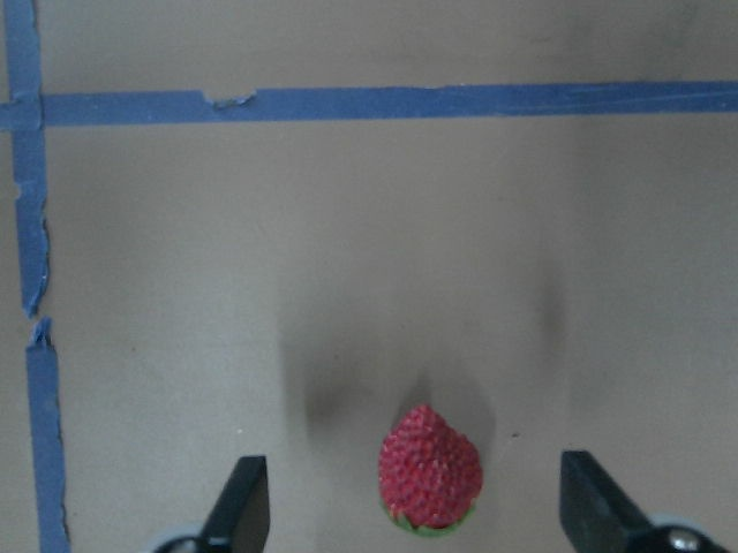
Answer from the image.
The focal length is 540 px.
Q1. Length of the straight line joining the spot at pixel (265, 67) and the spot at pixel (35, 502)?
A: 48 millimeters
B: 88 millimeters
C: 287 millimeters
D: 159 millimeters
A1. D

Q2. What's the z-distance of the spot at pixel (35, 502) from the camera?
A: 560 millimeters
B: 311 millimeters
C: 173 millimeters
A2. C

Q3. Range to the spot at pixel (487, 438)?
A: 845 millimeters
B: 388 millimeters
C: 82 millimeters
D: 178 millimeters
A3. D

Q4. what's the real distance the spot at pixel (539, 433) to the spot at pixel (487, 438)
A: 75 millimeters
B: 36 millimeters
C: 17 millimeters
D: 155 millimeters
A4. C

Q5. Need depth of the spot at pixel (177, 304) from the camera.
A: 171 millimeters
B: 281 millimeters
A5. A

Q6. Give me the depth of the spot at pixel (108, 413).
A: 172 millimeters
B: 278 millimeters
A6. A

